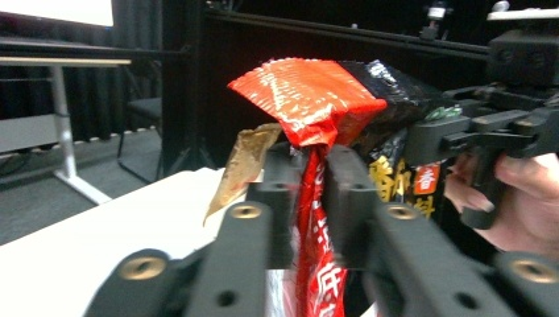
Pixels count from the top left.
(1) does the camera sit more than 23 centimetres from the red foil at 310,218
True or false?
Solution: False.
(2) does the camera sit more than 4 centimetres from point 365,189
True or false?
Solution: True.
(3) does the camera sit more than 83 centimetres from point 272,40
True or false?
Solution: True.
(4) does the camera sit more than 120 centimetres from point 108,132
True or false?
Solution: True.
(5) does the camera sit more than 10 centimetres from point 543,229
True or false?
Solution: True.
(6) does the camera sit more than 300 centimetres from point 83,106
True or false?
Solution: False.
